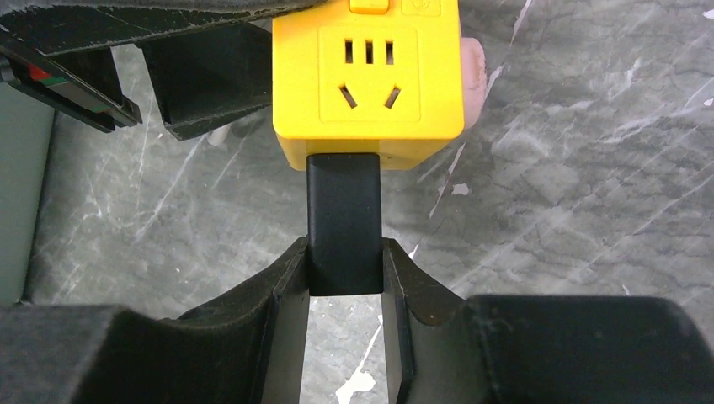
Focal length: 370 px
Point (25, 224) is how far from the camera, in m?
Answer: The estimated depth of point (25, 224) from the camera is 0.314 meters.
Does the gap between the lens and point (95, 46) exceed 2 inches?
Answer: Yes
